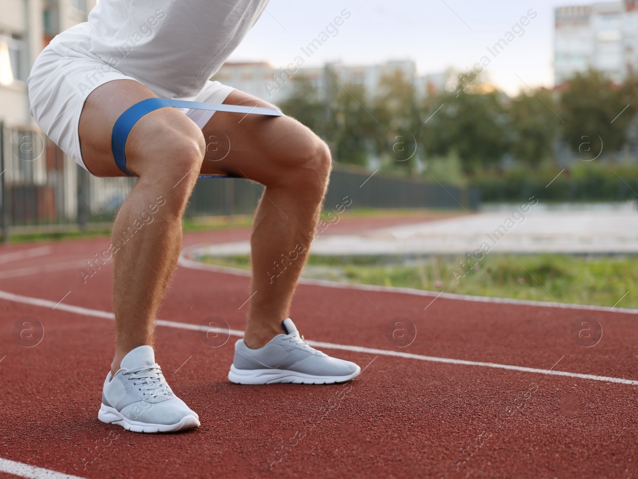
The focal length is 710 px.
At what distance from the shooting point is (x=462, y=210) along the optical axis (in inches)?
1947

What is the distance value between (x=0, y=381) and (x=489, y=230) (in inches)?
541

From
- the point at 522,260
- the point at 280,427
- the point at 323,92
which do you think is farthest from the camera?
the point at 323,92

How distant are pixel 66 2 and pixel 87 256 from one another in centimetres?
1796

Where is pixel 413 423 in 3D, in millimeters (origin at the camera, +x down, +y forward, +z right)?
(609, 2365, 313)

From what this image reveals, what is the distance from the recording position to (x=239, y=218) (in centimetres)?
2281

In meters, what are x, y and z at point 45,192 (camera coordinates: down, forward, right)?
(-0.97, 14.64, -5.67)

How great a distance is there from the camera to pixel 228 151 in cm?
286

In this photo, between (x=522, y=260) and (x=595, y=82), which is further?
(x=595, y=82)

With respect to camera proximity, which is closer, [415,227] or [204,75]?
[204,75]

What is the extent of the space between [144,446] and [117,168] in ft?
3.07

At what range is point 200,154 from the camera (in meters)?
2.36

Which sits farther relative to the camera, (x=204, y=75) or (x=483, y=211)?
(x=483, y=211)

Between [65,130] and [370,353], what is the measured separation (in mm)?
1843

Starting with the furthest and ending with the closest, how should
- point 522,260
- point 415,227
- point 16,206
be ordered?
point 415,227 → point 16,206 → point 522,260

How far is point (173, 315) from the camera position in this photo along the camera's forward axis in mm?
4856

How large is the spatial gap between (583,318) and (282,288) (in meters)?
2.38

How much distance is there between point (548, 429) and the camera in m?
2.29

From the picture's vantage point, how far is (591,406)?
2552mm

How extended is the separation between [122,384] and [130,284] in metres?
0.34

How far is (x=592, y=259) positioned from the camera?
26.7ft

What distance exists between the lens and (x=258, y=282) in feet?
9.75

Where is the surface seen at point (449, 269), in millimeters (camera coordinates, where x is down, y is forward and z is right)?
(286, 6893, 1259)
